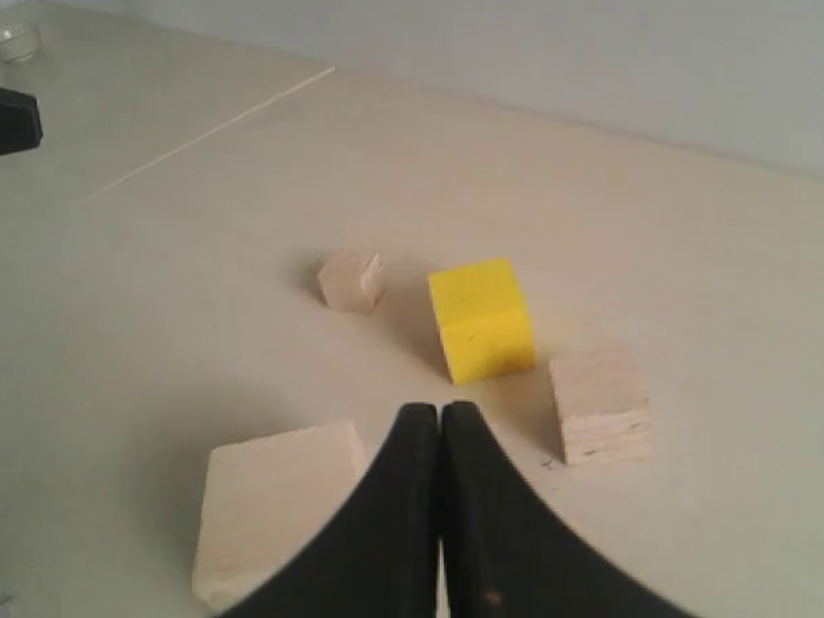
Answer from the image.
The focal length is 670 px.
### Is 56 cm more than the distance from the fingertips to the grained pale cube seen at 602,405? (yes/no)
Yes

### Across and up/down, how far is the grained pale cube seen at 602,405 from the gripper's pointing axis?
The gripper should go 10.3 cm to the right and 14.0 cm down.

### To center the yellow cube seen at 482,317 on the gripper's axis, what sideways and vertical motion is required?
Aligning the claw with the yellow cube seen at 482,317 in the gripper's own frame takes 3.7 cm to the right and 11.4 cm down.

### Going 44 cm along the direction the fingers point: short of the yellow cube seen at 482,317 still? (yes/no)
No

